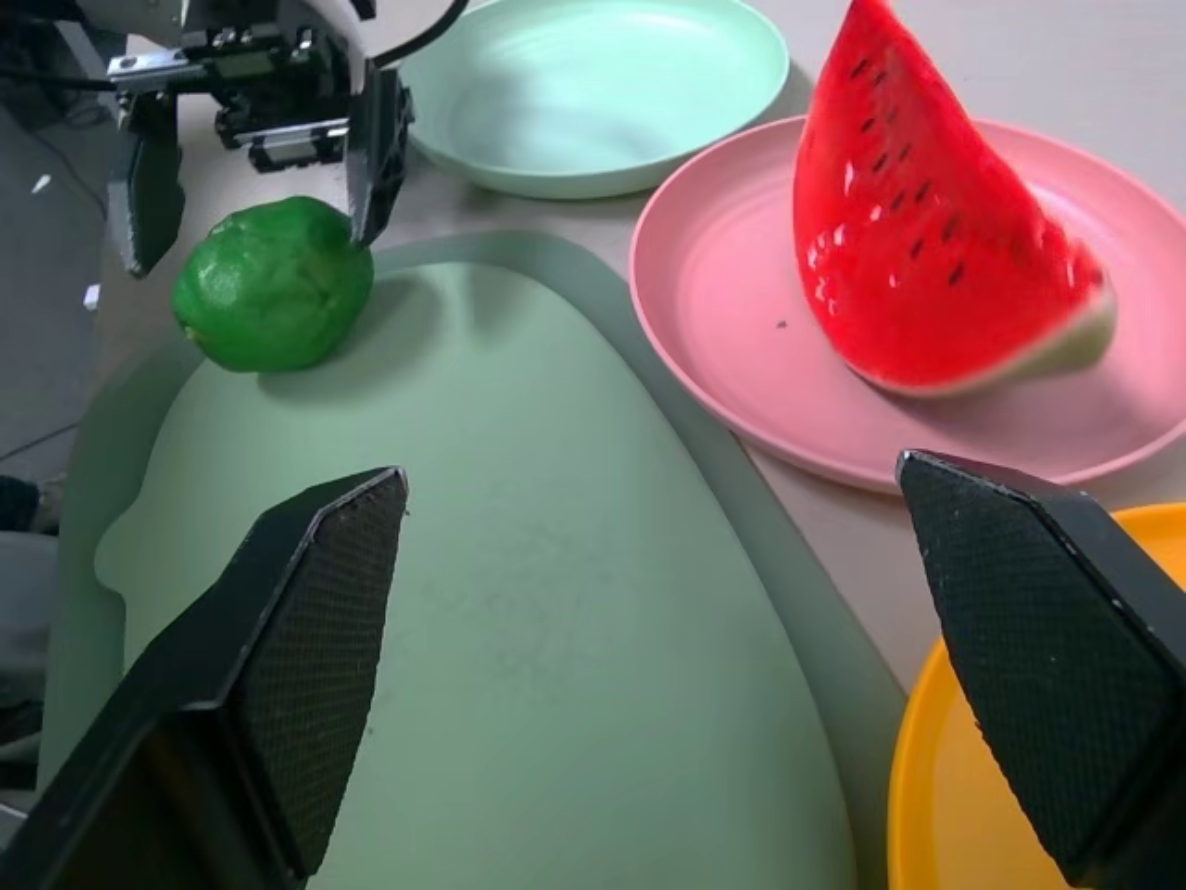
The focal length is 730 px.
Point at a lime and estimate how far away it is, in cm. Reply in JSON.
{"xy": [277, 288], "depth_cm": 24.5}
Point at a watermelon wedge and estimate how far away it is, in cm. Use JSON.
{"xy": [934, 232], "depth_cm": 20.6}
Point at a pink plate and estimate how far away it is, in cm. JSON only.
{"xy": [744, 314], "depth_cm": 26.8}
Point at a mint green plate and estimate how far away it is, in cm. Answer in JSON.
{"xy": [593, 84], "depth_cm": 38.2}
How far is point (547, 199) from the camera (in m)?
0.33
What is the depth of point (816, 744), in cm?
17.8
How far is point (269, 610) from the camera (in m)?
0.06
